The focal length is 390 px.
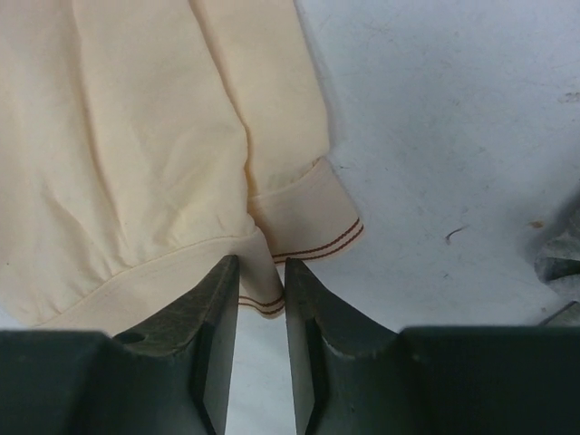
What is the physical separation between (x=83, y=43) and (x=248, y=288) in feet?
0.350

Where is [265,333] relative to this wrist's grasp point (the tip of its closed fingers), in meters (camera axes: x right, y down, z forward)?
(0.000, 0.038, 0.041)

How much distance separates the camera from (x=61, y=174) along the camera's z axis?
145 millimetres

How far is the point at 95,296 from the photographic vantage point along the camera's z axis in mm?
170

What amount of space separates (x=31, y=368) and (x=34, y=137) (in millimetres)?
138

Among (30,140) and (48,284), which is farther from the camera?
(48,284)

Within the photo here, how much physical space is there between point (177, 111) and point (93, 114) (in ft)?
0.103

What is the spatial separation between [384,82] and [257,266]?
3.17 inches

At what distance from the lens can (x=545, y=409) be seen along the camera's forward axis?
0.031m

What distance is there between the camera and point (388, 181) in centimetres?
14.5

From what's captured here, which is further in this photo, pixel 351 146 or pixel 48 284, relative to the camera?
pixel 48 284

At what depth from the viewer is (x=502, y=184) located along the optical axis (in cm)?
14.2

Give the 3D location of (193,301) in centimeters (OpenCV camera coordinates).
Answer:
(-2.4, 2.1, 9.6)

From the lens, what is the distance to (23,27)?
0.122 m

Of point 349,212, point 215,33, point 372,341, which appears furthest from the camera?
point 349,212

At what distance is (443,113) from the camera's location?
0.432 feet

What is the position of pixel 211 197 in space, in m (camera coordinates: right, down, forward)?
(-0.029, -0.007, 0.142)

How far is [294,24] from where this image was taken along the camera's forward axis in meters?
0.120

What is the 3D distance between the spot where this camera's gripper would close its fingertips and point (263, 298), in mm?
21

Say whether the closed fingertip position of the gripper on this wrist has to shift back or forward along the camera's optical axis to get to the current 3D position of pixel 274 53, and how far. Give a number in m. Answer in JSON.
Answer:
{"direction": "back", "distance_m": 0.025}

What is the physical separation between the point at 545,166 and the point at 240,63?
10.8 centimetres

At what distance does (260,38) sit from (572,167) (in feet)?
0.368

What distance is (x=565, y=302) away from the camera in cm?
16.4

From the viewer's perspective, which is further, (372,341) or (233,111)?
(233,111)

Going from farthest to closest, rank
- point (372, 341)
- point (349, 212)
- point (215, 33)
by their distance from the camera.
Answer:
1. point (349, 212)
2. point (215, 33)
3. point (372, 341)

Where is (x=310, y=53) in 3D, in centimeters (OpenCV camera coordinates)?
(0.6, -5.3, 12.6)

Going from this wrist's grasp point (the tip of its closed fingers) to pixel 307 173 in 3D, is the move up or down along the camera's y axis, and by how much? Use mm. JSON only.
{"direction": "up", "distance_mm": 34}
